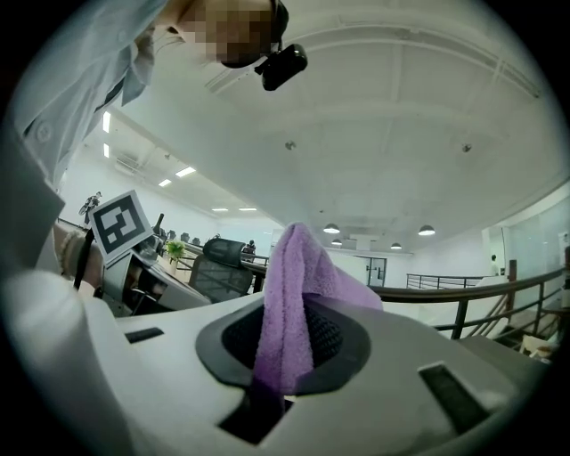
Input: How much distance separates the camera from point x=392, y=167?
Output: 2.58 m
Input: How much distance separates the camera from point x=355, y=142?
Output: 2.33 m
Input: How much distance separates the camera from point x=344, y=175?
Output: 3.24 m
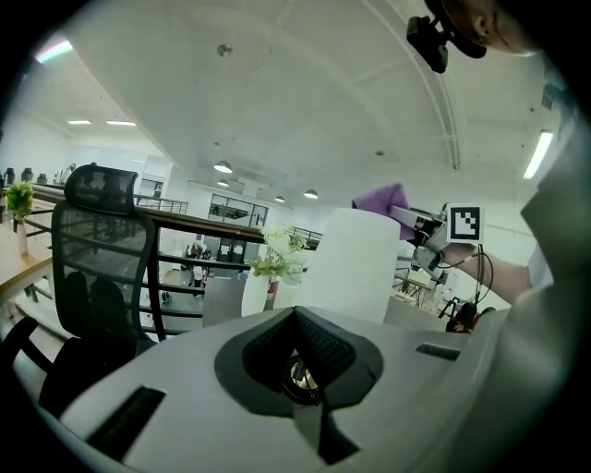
Input: How much distance separates the camera from point x=231, y=131?
Output: 3.04 m
Input: How much distance separates the camera from point x=229, y=281?
Output: 0.63 m
Input: How much distance separates the camera from point x=199, y=162?
Output: 4.57 m
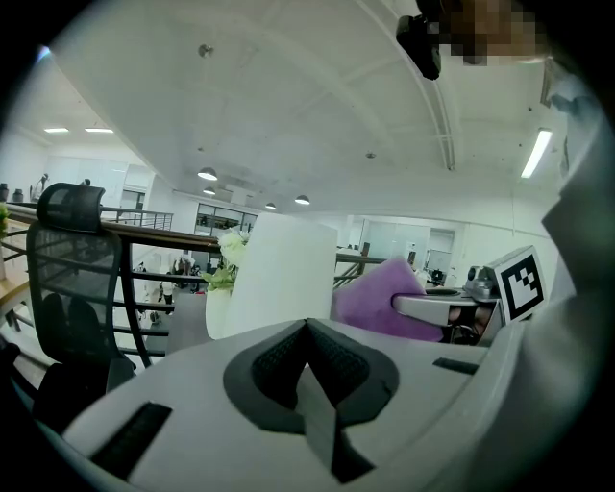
Input: How much distance separates the camera from point x=303, y=232?
Output: 0.16 m
Input: How much distance separates the camera from point x=256, y=114?
Output: 2.28 m
Input: How much distance separates the camera from point x=225, y=279?
Output: 0.34 m
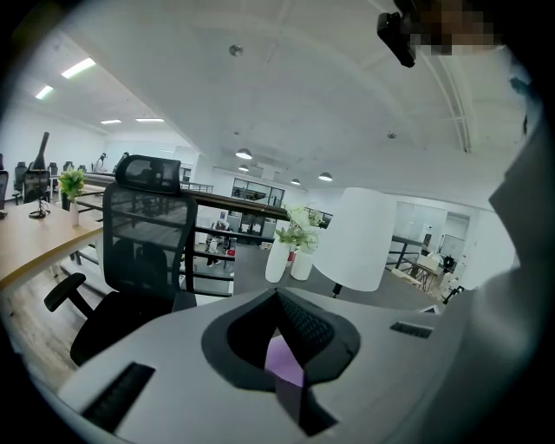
Input: How much distance separates the camera from point x=366, y=208?
Output: 0.21 m
Input: How much distance separates the camera from point x=231, y=107?
Output: 2.69 m
Input: How much distance separates the camera from point x=266, y=108?
Output: 2.74 m
